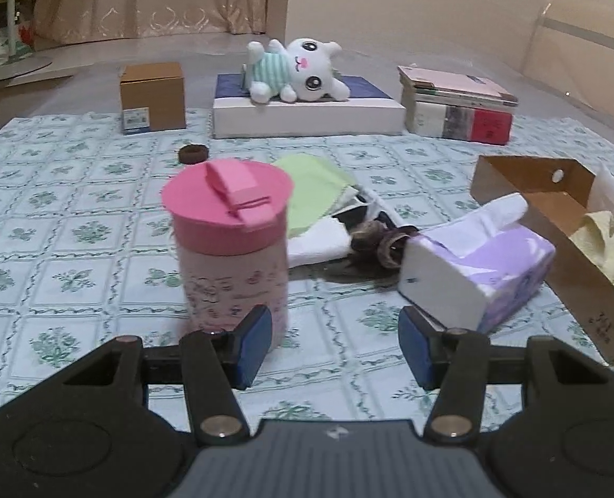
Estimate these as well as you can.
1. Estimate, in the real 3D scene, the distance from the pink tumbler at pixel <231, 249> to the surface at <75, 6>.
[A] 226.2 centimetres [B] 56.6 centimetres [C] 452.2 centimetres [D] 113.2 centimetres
A
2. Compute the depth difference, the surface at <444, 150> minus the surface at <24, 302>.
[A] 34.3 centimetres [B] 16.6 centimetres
A
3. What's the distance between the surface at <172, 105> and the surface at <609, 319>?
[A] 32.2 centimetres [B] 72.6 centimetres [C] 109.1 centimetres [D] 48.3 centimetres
B
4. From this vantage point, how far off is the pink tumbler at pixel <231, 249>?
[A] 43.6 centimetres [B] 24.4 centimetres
B
